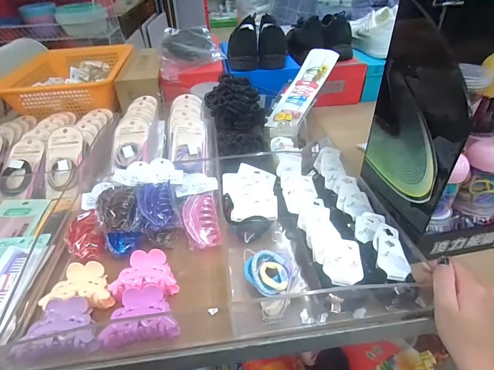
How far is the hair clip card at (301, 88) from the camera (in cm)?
72.1
